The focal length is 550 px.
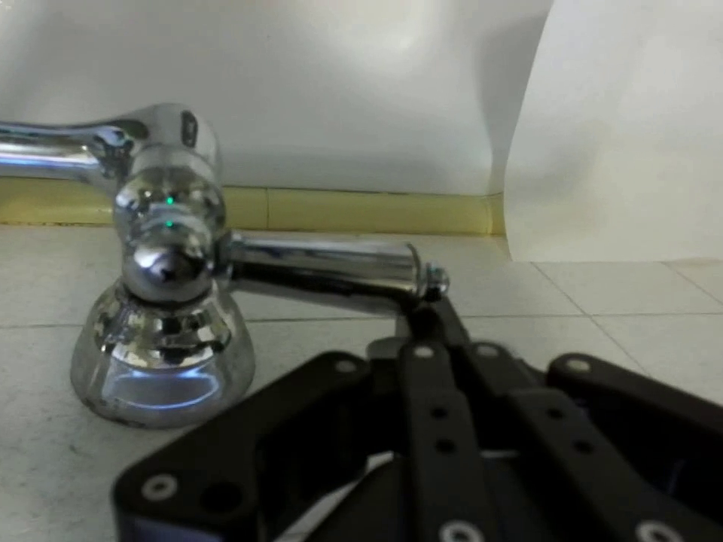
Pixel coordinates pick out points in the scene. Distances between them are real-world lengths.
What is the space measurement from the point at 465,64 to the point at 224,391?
0.341 metres

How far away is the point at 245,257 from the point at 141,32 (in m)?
0.355

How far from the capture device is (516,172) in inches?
14.56

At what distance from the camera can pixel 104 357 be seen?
19.4 centimetres

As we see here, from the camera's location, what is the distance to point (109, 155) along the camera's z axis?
0.157 m

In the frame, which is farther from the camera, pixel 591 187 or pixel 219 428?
pixel 591 187

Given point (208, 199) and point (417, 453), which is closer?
point (417, 453)

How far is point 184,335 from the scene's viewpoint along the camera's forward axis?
19.6 cm

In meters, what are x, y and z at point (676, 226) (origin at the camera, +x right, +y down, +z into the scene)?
(0.219, -0.031, 0.405)

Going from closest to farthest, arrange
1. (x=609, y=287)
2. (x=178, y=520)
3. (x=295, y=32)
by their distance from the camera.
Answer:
(x=178, y=520) < (x=609, y=287) < (x=295, y=32)

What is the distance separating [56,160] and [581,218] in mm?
328

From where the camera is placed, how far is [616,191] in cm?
38.6

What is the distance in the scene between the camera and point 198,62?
16.74 inches

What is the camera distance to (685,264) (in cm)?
40.6

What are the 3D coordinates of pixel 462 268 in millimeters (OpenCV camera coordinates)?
(61, -2, 342)

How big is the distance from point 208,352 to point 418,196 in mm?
209

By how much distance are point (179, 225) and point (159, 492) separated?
2.52 inches

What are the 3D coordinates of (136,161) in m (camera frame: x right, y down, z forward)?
(-0.063, -0.031, 0.150)

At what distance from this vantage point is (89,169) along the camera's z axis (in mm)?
160

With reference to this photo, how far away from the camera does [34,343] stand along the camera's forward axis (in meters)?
0.213

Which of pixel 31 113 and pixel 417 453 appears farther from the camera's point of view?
pixel 31 113

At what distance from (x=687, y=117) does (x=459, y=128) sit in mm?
145

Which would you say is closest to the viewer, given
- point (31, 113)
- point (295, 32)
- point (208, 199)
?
point (208, 199)
